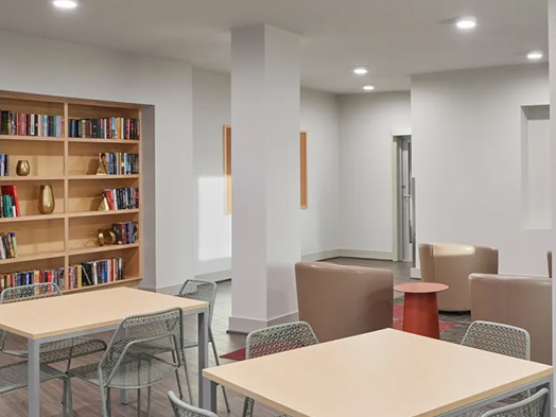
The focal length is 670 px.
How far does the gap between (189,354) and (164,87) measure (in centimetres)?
372

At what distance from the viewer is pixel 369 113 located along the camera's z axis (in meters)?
11.9

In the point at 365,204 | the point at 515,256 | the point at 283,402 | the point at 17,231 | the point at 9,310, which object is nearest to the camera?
the point at 283,402

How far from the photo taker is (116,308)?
12.6ft

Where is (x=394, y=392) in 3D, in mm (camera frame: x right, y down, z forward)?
(403, 637, 2333)

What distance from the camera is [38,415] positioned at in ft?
10.6

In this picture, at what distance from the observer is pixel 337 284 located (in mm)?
5418

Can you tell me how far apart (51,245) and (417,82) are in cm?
557

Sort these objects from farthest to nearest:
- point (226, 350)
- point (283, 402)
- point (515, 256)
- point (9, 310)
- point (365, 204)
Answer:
point (365, 204) → point (515, 256) → point (226, 350) → point (9, 310) → point (283, 402)

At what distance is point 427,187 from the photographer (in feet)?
31.9

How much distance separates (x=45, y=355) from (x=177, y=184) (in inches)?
175

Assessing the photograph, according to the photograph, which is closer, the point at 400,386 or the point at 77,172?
the point at 400,386

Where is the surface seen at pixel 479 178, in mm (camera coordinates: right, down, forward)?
(2791, -413, 9367)

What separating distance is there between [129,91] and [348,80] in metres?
3.77

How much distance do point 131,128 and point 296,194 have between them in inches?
99.1

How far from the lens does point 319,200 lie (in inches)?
463

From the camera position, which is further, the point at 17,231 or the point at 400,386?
the point at 17,231

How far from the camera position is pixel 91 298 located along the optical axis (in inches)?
163

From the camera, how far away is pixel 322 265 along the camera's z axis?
5.57 metres

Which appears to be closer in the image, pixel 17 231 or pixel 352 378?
pixel 352 378

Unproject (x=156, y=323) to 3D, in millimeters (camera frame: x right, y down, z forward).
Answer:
(-701, 661, 3843)

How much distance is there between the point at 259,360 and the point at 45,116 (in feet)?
17.2

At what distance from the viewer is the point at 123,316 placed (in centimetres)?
360
